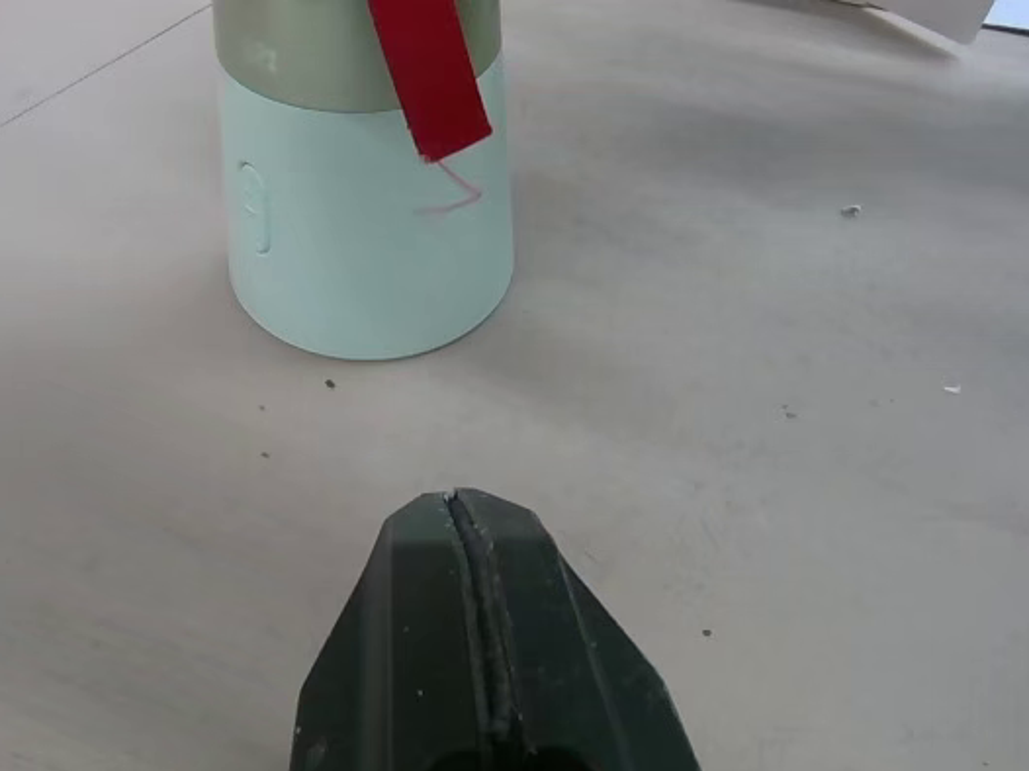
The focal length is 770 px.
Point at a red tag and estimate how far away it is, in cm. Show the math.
Pixel: (419, 30)
Opposite edges: (393, 83), (470, 61)
Span in the image = √((470 − 393)² + (83 − 61)²) = 80 px
True span ≈ 1.4 cm
Depth = focal length × true span ÷ span in the image = 770 × 1.4 ÷ 80 = 13.5 cm
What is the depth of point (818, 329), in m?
0.21
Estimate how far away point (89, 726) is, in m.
0.14
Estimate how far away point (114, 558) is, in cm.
15.7
